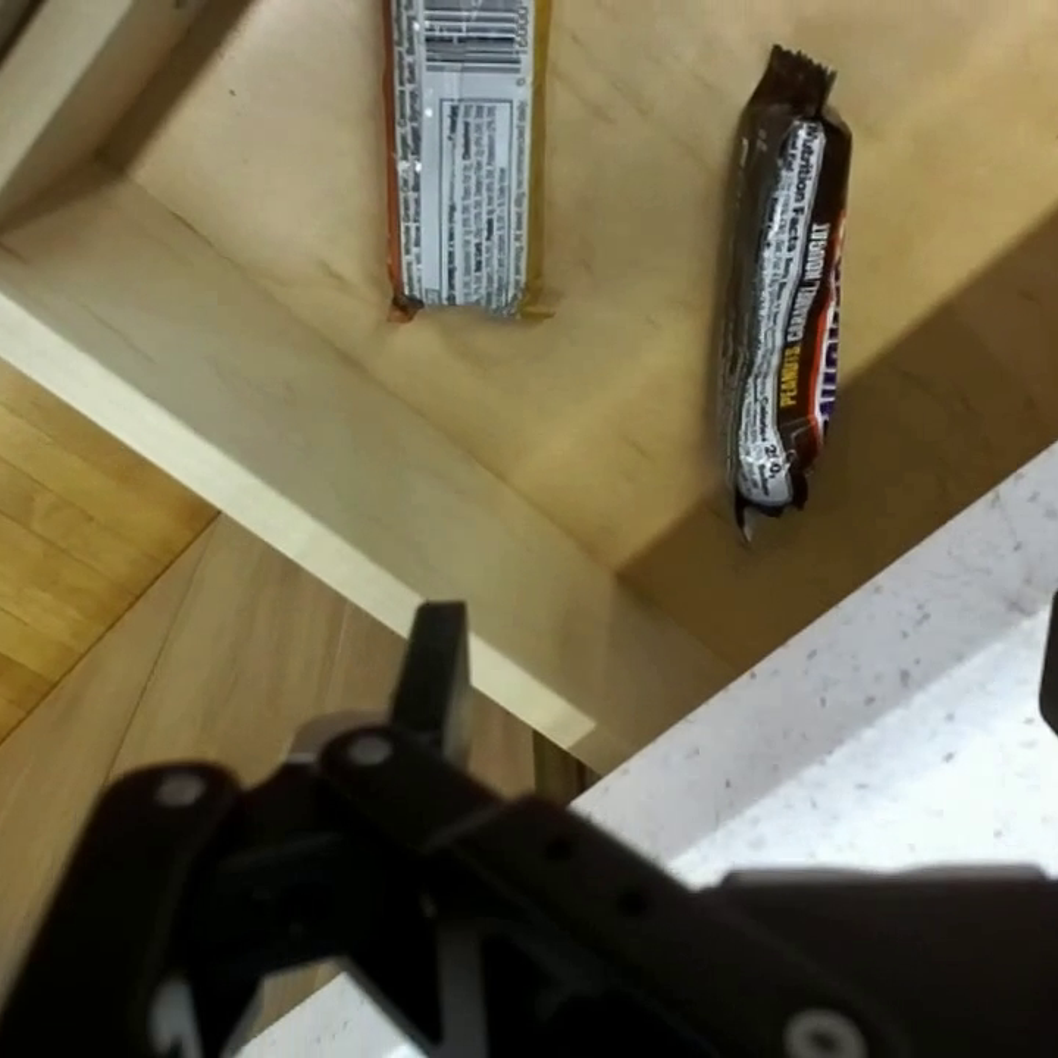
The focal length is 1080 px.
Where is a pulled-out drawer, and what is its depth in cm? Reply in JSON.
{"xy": [269, 454], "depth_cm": 26.3}
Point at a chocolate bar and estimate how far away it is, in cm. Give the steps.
Location: (786, 293)
Opposite edges: (722, 291), (836, 298)
Apparent size = sqrt((836 - 722)^2 + (298 - 291)^2) = 114 px
Real size ≈ 3.2 cm
Depth = focal length * real size / apparent size = 1080 * 3.2 / 114 = 30.3 cm
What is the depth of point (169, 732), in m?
0.720
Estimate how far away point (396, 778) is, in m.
0.112
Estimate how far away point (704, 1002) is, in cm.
7.4
